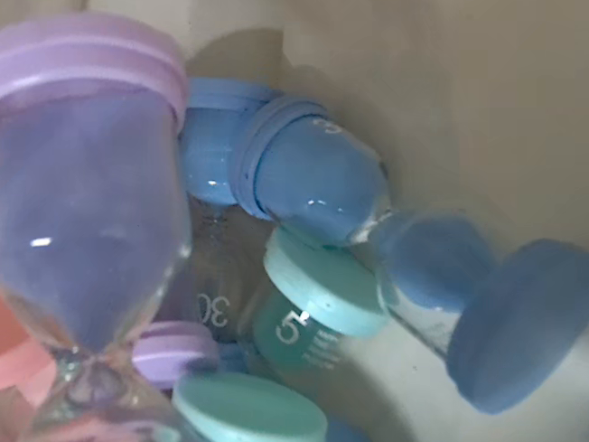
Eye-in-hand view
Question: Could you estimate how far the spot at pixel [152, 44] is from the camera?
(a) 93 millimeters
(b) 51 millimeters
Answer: (a) 93 millimeters

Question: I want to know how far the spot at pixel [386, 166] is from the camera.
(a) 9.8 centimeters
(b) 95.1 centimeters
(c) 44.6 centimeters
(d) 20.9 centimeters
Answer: (d) 20.9 centimeters

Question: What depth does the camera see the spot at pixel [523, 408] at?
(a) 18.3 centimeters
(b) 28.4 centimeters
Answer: (a) 18.3 centimeters

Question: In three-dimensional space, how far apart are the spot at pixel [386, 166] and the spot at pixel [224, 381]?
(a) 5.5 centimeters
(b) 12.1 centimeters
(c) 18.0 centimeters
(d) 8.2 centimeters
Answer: (d) 8.2 centimeters

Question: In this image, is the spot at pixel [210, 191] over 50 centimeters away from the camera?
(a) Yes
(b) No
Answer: (b) No

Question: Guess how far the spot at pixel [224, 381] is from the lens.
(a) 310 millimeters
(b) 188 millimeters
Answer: (b) 188 millimeters

